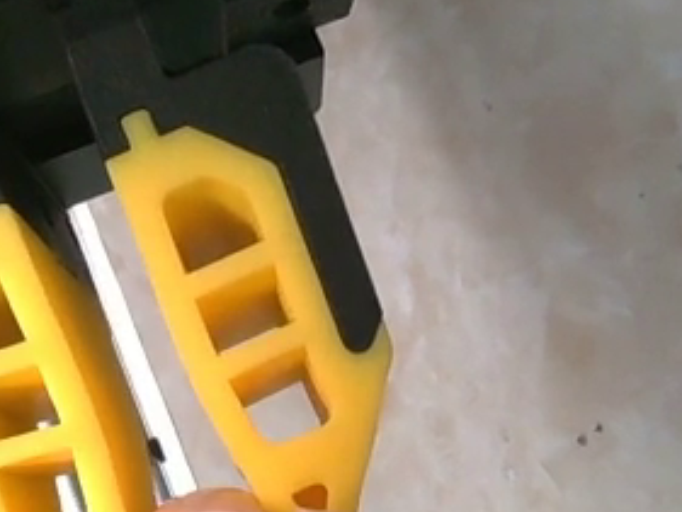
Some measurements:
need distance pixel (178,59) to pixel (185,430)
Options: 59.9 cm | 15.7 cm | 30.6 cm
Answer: 30.6 cm
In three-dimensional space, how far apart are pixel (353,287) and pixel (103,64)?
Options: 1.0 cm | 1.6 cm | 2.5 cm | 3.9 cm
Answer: 3.9 cm
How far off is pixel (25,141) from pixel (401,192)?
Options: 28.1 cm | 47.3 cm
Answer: 28.1 cm
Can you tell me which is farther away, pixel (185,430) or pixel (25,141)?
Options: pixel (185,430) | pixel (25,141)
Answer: pixel (185,430)
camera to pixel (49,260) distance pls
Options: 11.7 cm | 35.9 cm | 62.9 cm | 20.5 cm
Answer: 11.7 cm
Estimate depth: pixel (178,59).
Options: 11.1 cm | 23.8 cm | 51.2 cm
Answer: 11.1 cm
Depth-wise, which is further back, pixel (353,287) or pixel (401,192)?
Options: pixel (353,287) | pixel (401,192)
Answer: pixel (401,192)
